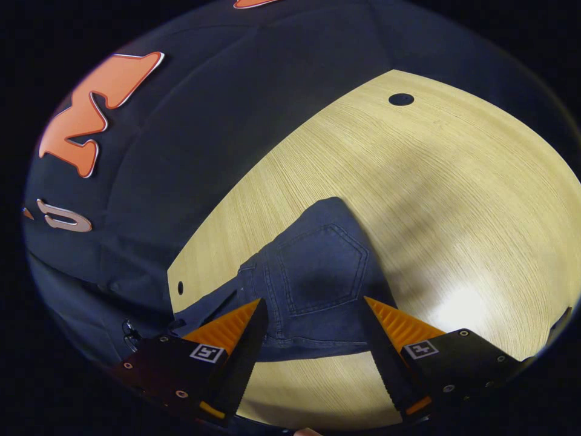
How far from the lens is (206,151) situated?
1.232 feet

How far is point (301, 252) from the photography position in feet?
0.769

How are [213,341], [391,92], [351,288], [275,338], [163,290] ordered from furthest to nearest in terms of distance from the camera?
[163,290] > [391,92] > [275,338] > [351,288] > [213,341]

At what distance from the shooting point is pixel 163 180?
38.1cm

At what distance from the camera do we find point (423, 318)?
0.153m

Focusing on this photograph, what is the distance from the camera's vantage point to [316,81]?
321 millimetres

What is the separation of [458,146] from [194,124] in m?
0.465

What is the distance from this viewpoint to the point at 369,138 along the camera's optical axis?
0.939 ft

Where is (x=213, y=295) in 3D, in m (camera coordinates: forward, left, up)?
(0.396, 0.186, -0.203)

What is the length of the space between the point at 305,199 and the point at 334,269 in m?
0.160

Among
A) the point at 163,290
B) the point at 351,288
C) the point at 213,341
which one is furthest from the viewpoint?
the point at 163,290

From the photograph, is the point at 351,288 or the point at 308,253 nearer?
the point at 351,288

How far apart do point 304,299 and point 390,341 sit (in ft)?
0.480

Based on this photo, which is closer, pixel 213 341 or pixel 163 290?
pixel 213 341

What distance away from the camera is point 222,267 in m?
0.412

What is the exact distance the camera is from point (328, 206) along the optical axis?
9.28 inches

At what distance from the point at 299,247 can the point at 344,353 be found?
0.167m

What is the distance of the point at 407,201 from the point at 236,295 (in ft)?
1.118

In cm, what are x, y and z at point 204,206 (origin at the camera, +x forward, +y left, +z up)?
(50.5, 24.4, 3.9)

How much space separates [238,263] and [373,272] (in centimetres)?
28.4

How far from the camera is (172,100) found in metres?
0.242

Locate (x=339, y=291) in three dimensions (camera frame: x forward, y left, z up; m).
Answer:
(0.185, -0.050, -0.088)

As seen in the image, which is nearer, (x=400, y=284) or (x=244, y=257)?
(x=400, y=284)
